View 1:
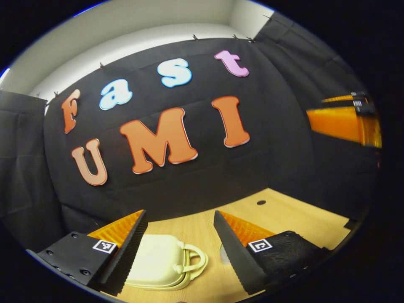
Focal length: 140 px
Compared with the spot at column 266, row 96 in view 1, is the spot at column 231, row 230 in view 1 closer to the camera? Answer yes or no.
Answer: Yes
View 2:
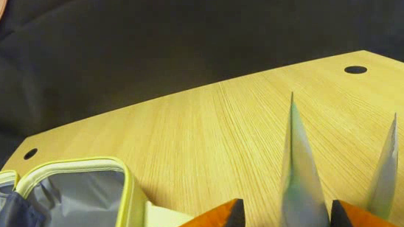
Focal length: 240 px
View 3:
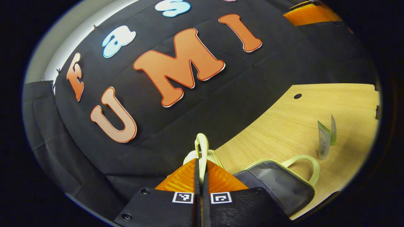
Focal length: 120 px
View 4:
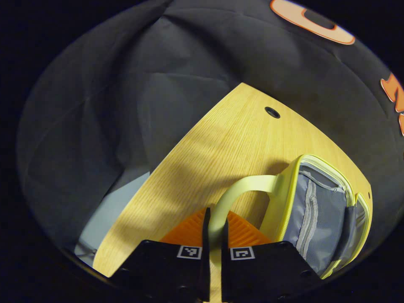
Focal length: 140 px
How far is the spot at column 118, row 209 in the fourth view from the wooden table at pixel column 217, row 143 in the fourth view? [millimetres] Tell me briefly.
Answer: Around 844 mm, point to point.
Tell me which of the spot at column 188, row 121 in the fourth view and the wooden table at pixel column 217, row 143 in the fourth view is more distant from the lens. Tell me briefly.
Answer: The spot at column 188, row 121 in the fourth view, I'd say.
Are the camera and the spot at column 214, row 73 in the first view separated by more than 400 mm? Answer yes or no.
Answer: Yes
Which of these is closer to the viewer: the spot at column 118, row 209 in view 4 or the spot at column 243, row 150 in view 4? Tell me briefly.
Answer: Pretty sure it's the spot at column 243, row 150 in view 4.
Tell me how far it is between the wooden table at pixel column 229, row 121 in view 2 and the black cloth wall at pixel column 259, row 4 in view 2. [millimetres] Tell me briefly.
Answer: 319 mm or so.
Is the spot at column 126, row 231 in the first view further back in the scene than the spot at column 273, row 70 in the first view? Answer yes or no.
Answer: No
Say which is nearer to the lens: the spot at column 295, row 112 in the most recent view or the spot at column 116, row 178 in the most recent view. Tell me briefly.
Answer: Going with the spot at column 295, row 112 in the most recent view.
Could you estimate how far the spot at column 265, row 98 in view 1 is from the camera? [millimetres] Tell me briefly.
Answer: The camera is 787 mm from the spot at column 265, row 98 in view 1.
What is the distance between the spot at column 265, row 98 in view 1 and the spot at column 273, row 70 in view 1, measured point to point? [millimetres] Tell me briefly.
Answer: About 292 mm apart.
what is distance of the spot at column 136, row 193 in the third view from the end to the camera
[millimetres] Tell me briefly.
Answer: About 223 mm from the camera.
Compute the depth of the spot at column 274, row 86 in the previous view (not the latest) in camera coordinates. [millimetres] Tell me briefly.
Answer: Its depth is about 640 mm.
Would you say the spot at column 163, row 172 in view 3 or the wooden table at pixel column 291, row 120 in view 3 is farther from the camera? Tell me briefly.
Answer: Looks like the spot at column 163, row 172 in view 3.
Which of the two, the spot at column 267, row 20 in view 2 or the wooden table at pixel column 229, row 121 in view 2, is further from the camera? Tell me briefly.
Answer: The spot at column 267, row 20 in view 2, by depth.
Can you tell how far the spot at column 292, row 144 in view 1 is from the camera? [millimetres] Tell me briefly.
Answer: Approximately 786 mm.
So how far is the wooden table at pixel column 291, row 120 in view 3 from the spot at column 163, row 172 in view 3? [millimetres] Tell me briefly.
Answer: Looks like 847 mm.
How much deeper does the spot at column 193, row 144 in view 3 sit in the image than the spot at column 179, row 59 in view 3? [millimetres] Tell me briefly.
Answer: Depth difference is 134 mm.
